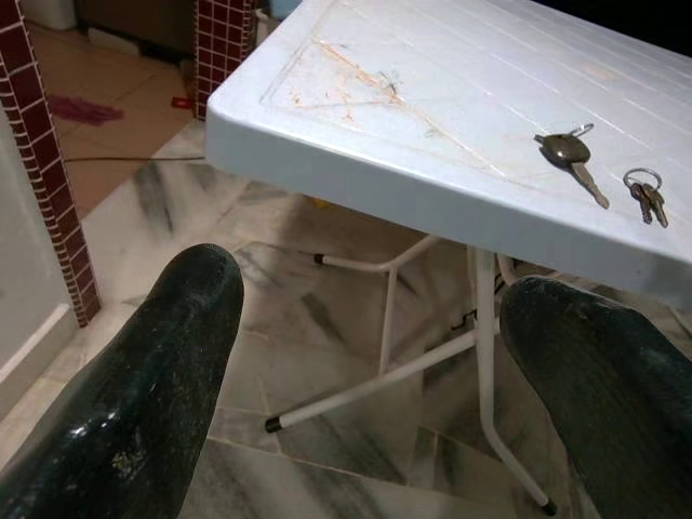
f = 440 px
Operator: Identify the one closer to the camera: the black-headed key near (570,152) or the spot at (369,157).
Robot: spot at (369,157)
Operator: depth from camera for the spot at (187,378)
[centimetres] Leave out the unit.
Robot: 7.0
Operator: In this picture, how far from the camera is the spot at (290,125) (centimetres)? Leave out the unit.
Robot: 29.2
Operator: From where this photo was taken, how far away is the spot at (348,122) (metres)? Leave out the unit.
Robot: 0.316
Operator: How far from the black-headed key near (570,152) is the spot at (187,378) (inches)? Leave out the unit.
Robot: 14.0
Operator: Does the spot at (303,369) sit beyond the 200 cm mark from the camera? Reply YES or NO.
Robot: NO
